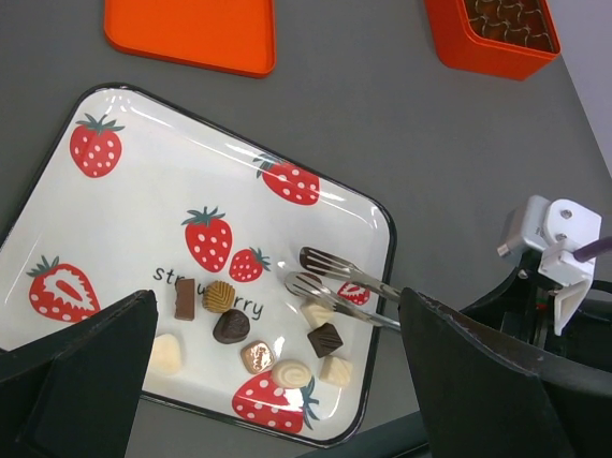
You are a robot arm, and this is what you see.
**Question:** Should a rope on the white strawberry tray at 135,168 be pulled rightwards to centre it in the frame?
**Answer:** Yes.

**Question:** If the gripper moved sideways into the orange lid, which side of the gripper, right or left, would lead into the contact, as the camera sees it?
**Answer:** Left.

